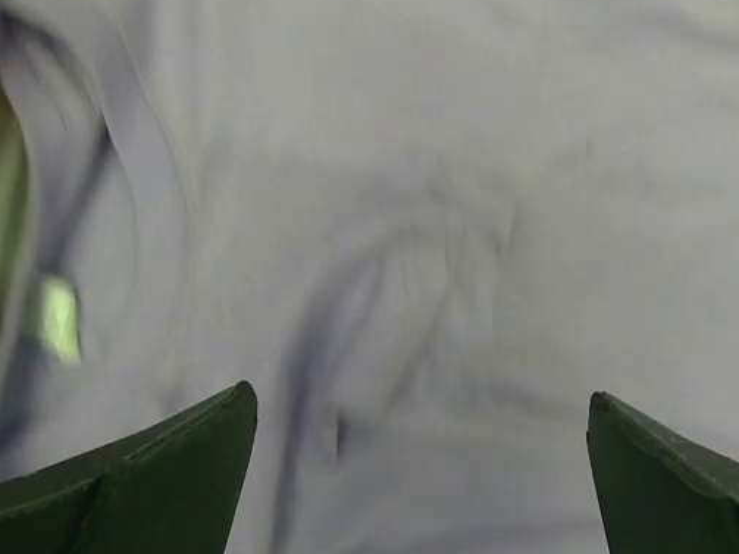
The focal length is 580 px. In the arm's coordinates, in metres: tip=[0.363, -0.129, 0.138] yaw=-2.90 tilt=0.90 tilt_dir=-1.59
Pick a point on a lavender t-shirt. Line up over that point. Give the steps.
Lavender t-shirt: pixel (563, 199)
Going straight down, the gripper lands at: (348, 366)
Offset right in the picture ≈ 0.107 m
Offset up in the picture ≈ 0.085 m
Picture right, in the arm's axes = (cos(yaw), sin(yaw)) = (cos(-2.90), sin(-2.90)) = (-0.971, -0.239)
Picture up, in the arm's axes = (-sin(yaw), cos(yaw)) = (0.239, -0.971)
Move = offset right * picture right + offset up * picture up = 0.107 * (-0.971, -0.239) + 0.085 * (0.239, -0.971) = (-0.084, -0.108) m
Target = tip + move = (0.363, -0.129) + (-0.084, -0.108) = (0.279, -0.237) m
Distance to move = sqrt((-0.084)^2 + (-0.108)^2) = 0.137 m
Lined up to begin with (within 0.02 m)? 0.137 >= 0.02, so no
